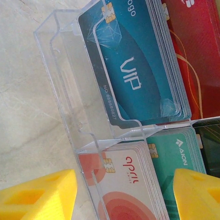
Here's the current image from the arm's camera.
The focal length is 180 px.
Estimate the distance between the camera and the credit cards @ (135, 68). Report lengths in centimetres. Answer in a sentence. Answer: Relative to the camera, the credit cards @ (135, 68) sit at a depth of 12 centimeters.
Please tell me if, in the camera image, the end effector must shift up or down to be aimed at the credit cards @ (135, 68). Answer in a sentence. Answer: In the camera picture, the jaws need to travel toward the credit cards @ (135, 68) by going up.
